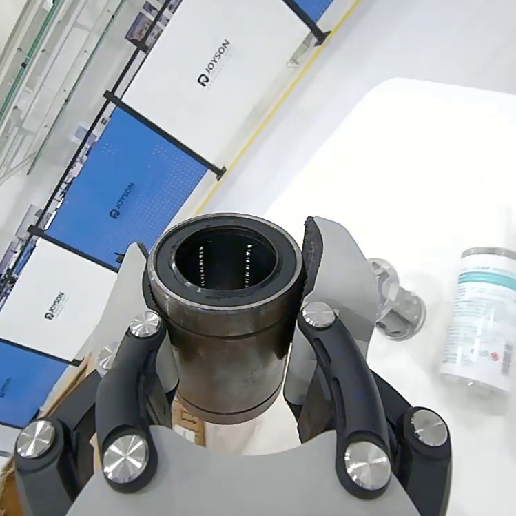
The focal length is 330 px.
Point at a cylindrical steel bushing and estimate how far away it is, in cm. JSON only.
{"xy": [225, 311], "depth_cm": 8.9}
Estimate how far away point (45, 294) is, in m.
3.252
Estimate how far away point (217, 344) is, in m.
0.096
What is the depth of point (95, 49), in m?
4.084
